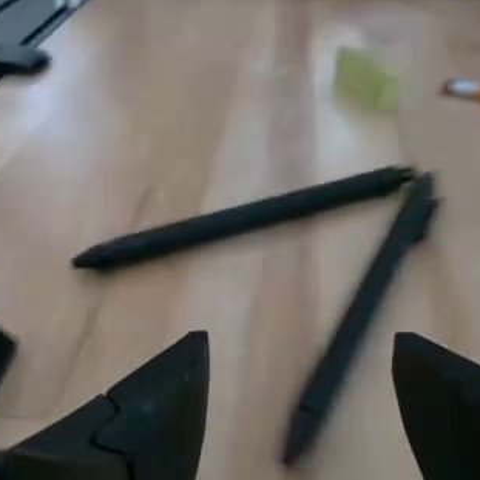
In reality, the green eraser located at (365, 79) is 23 mm wide.
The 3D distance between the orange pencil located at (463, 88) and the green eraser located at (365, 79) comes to 60 mm.
